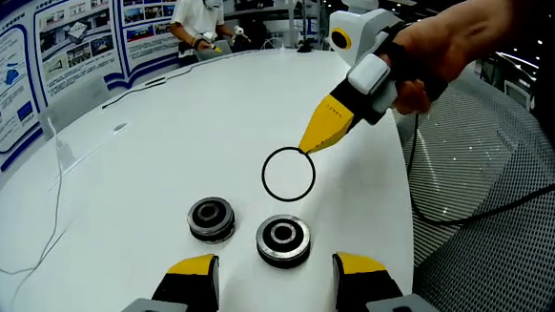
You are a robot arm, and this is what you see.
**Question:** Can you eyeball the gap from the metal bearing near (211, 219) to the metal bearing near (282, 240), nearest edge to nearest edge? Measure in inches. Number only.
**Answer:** 1

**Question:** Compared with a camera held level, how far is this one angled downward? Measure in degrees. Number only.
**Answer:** 35

